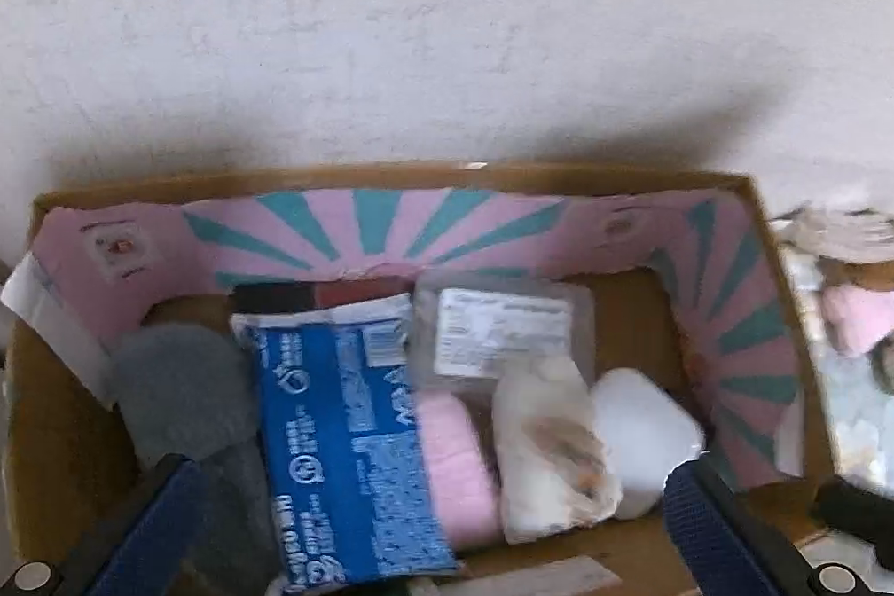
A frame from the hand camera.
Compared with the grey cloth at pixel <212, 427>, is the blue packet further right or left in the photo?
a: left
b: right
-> b: right
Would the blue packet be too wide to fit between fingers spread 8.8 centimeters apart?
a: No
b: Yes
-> a: No
